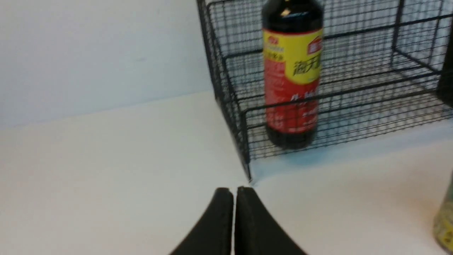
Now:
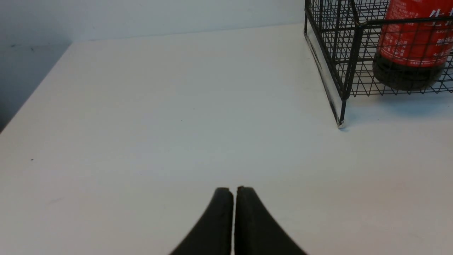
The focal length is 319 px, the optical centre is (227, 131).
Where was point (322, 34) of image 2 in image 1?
[226, 104]
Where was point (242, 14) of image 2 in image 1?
[160, 88]
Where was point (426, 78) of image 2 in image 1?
[304, 139]
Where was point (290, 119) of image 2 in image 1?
[209, 185]
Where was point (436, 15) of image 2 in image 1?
[295, 98]
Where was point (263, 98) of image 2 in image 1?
[184, 168]
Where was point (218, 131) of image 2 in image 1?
[146, 208]
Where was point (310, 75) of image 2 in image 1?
[223, 139]
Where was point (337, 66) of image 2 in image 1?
[239, 134]
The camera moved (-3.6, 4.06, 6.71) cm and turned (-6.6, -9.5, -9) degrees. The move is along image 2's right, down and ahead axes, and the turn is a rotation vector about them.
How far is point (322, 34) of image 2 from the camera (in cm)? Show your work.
Same point in image 1: (226, 104)
Lens distortion: small
Without the rotation = (226, 104) rotated by (6.6, 9.5, 9) degrees = (287, 70)
Shift in y = 70 - 34 = 36 px
Pixels from centre = 70 - 131 = -61 px
Depth = (focal length × move down - pixels from centre × move ahead) / shift = (319 × 4.06 - (-61) × 6.71) / 36 = (1295.14 - (-409.31)) / 36 = 1704.45 / 36 = 47.3 cm
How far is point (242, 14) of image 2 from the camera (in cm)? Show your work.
Same point in image 1: (160, 88)
Lens distortion: small
Without the rotation = (160, 88) rotated by (6.6, 9.5, 9) degrees = (223, 45)
Shift in y = 45 - 14 = 31 px
Pixels from centre = 45 - 131 = -86 px
Depth = (focal length × move down - pixels from centre × move ahead) / shift = (319 × 4.06 - (-86) × 6.71) / 31 = (1295.14 - (-577.06)) / 31 = 1872.2 / 31 = 60.4 cm
